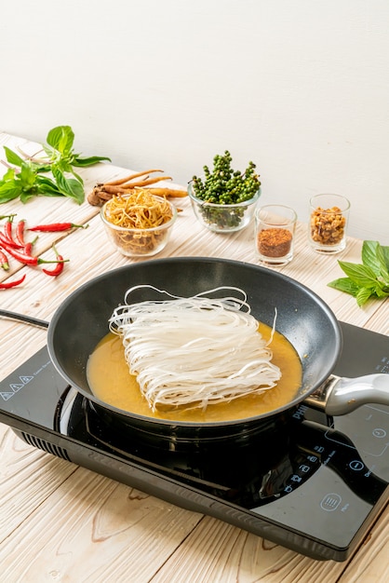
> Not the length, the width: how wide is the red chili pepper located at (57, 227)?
approximately 0.9 cm
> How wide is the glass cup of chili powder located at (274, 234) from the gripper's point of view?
approximately 4.4 cm
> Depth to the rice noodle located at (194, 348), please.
approximately 98.5 cm
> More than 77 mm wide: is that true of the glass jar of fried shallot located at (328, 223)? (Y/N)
N
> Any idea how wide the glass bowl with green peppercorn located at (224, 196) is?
approximately 9.4 cm
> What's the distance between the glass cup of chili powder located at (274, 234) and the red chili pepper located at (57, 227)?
approximately 27.6 cm
